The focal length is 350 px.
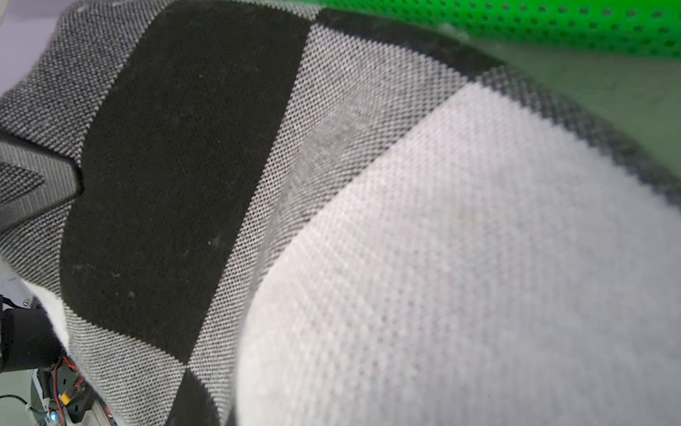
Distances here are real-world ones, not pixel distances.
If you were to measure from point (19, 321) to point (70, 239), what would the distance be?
293mm

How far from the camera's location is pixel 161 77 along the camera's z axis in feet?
0.513

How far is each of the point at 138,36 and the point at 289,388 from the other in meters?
0.178

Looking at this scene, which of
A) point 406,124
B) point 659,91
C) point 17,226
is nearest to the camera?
point 406,124

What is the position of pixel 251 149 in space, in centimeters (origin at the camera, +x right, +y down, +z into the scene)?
(-4.0, -2.6, 14.8)

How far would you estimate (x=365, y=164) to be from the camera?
82mm

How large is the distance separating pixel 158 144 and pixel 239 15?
6.9 centimetres

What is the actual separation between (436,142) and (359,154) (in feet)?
0.056

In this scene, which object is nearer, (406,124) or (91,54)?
(406,124)

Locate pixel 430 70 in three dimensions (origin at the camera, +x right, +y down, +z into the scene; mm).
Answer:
(21, -33, 90)

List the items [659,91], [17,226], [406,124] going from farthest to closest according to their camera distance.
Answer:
[659,91] > [17,226] > [406,124]

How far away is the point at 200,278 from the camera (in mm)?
147

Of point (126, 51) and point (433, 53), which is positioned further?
point (126, 51)

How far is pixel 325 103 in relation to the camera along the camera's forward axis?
125 mm

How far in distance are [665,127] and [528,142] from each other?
16.2 cm

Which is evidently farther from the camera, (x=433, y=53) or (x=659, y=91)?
(x=659, y=91)

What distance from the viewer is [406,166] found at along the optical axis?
77mm

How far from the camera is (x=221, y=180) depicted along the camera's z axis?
15.0cm

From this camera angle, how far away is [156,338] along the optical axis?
0.148 metres

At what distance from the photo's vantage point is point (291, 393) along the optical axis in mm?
58

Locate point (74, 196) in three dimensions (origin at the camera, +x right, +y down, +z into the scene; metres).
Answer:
(-0.128, -0.007, 0.147)

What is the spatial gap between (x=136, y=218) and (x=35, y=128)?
0.063 metres

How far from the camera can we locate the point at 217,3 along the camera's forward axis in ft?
0.530
